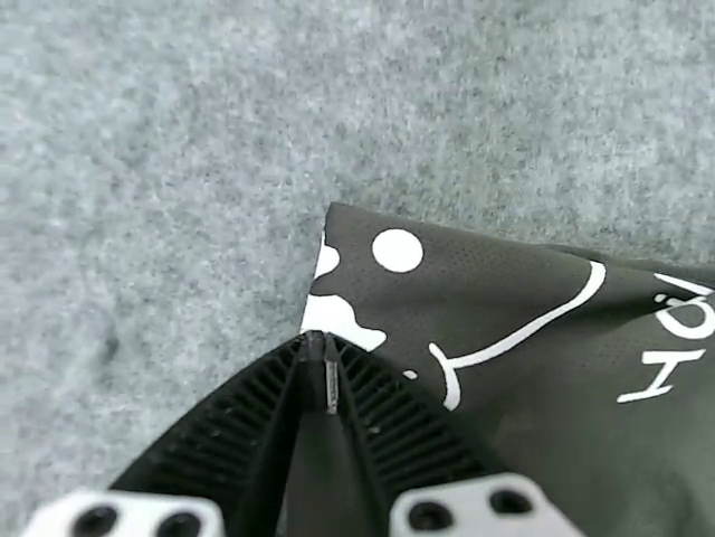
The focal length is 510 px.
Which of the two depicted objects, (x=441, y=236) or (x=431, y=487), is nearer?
(x=431, y=487)

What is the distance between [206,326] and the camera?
145 millimetres

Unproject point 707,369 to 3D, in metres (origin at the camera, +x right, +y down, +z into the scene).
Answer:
(0.105, 0.030, 0.146)

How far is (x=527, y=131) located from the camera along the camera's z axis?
0.154 meters

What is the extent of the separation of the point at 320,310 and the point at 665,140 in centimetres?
12.2

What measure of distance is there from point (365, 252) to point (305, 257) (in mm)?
26

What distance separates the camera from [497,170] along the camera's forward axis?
154 mm

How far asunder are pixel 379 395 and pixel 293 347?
1.09 inches

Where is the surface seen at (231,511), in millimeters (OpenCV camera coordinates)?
(-18, 40, 82)

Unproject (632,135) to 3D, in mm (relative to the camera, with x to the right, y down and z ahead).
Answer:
(90, -40, 158)

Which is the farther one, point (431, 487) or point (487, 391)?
point (487, 391)

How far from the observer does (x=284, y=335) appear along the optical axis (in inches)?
5.81

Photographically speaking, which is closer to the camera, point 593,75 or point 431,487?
point 431,487

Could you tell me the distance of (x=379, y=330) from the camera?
0.434ft

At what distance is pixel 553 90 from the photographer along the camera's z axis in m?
0.154

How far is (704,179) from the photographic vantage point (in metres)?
0.162

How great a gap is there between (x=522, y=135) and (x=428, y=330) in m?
0.068

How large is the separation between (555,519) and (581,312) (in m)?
0.076

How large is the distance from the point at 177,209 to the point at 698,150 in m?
0.162

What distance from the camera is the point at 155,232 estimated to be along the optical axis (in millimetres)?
142

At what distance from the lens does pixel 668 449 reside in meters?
0.147
